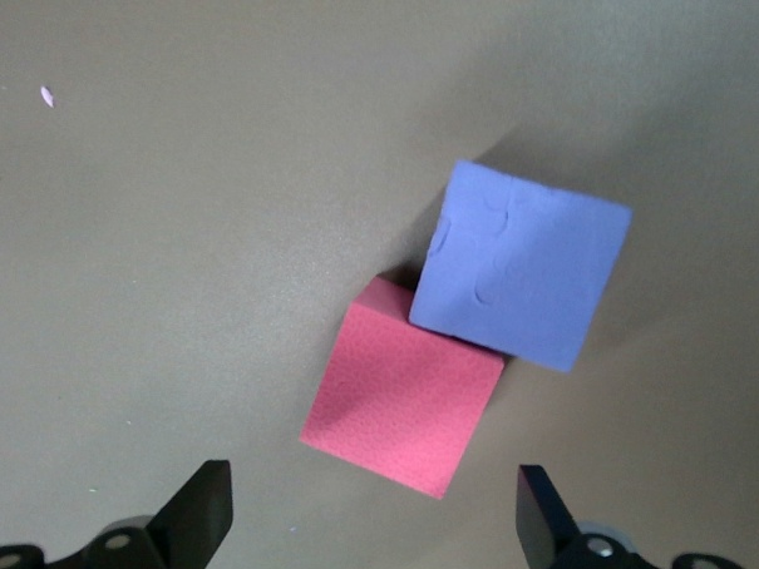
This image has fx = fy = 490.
the pink block forward offset from the fingertips along the gripper's pointing direction (cm) = 1.6
the pink block lateral side vs the fingertips = right
wrist frame vert delta from the gripper's centerline to the pink block (cm; count down as positive) = -3.0
